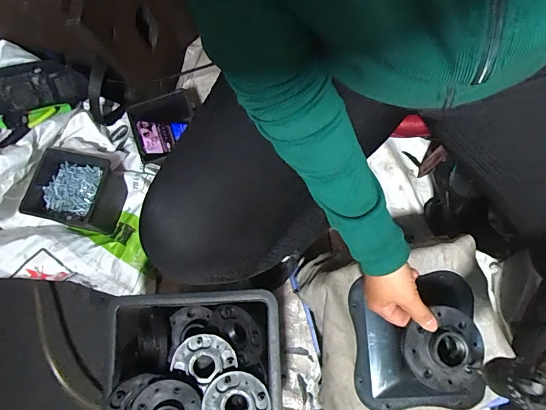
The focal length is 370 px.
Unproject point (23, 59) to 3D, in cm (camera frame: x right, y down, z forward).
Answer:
(-49.3, -28.9, 72.7)

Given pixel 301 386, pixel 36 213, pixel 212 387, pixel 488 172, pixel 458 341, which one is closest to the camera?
pixel 458 341

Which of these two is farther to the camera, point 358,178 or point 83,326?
point 83,326

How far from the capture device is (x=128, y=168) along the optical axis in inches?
30.18

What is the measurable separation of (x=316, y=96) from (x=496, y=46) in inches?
6.83

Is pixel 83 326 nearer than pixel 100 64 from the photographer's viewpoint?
No

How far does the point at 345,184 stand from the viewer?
390mm

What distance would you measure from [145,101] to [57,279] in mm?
407

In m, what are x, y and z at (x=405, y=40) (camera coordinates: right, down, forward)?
(0.083, -0.103, 0.229)

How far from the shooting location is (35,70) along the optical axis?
67.5 centimetres

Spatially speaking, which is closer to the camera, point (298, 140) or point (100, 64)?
point (298, 140)

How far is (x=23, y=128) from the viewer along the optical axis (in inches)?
25.68

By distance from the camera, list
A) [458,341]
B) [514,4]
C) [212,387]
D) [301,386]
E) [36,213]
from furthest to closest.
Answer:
[301,386] → [36,213] → [212,387] → [458,341] → [514,4]

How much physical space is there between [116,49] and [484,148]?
2.123 feet

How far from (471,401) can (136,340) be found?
497 mm

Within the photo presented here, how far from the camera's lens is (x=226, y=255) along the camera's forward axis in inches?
15.76

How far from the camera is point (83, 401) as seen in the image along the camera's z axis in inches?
29.05

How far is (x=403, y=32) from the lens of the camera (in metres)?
0.22

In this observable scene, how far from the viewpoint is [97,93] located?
690 mm

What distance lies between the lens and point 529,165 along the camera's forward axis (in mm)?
442

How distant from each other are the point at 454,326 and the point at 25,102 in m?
0.78

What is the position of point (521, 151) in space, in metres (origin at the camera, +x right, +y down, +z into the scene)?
(0.300, -0.064, 0.444)

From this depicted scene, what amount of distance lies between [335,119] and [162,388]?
43.6 centimetres
